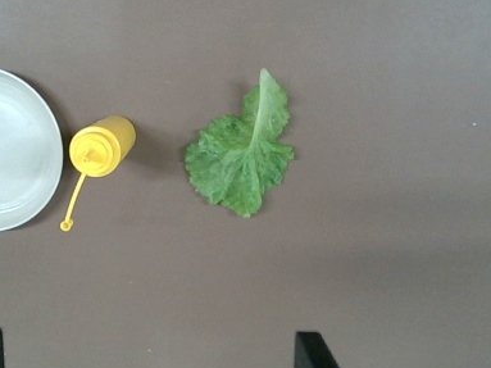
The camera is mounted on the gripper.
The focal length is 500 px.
Q: lateral offset of the leaf from the end effector's fingertips. (in mm) 73 mm right
Give the horizontal offset in the image from the fingertips to the yellow squeeze bottle. (in mm) 65 mm left
How far in front of the end effector tip, along its axis, is the leaf (mm)? 417 mm
distance from camera to the yellow squeeze bottle (mm)? 446 mm
